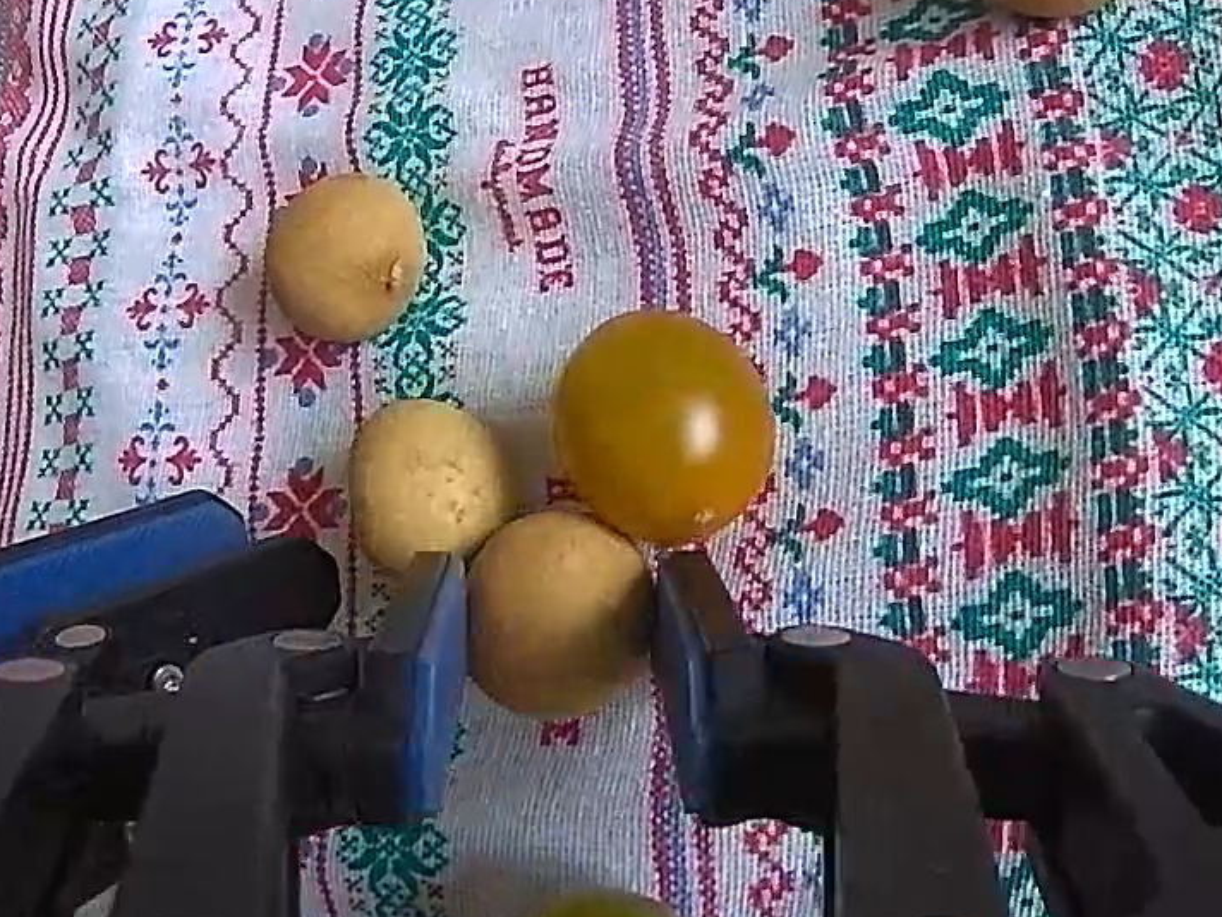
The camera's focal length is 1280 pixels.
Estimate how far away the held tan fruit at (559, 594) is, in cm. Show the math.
True size ≈ 2.4 cm
Opposite edges: (557, 507), (562, 720)
Size in pixels = √((562 − 557)² + (720 − 507)²) = 213 px
Depth = focal length × true size ÷ size in pixels = 1280 × 2.4 ÷ 213 = 14.4 cm
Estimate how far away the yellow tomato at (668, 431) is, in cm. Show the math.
True size ≈ 3.1 cm
Opposite edges: (561, 367), (764, 489)
Size in pixels = √((764 − 561)² + (489 − 367)²) = 237 px
Depth = focal length × true size ÷ size in pixels = 1280 × 3.1 ÷ 237 = 16.7 cm
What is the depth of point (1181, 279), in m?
0.148
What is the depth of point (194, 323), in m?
0.231
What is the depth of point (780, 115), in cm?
18.2
